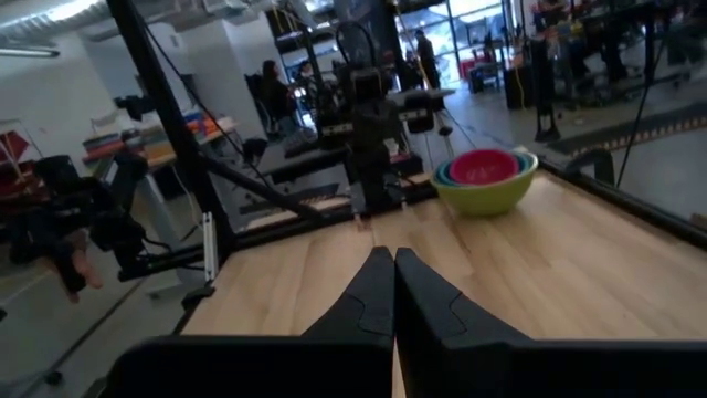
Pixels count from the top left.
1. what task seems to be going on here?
it's probably a robot tabletop task with the stacked bowls, though nothing is being held yet.
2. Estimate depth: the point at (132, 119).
2.2 m
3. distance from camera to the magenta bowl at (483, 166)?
0.7 m
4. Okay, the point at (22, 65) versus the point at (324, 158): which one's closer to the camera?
The point at (324, 158)
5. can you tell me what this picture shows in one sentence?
a gripper's view over a wooden table with a stack of colourful bowls at the far side, black frames and robot arms around it, and people in a busy workshop behind.
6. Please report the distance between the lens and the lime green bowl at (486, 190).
0.6 m
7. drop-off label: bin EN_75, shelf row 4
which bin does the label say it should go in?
it should go in bin EN_75.
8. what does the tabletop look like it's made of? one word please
wood
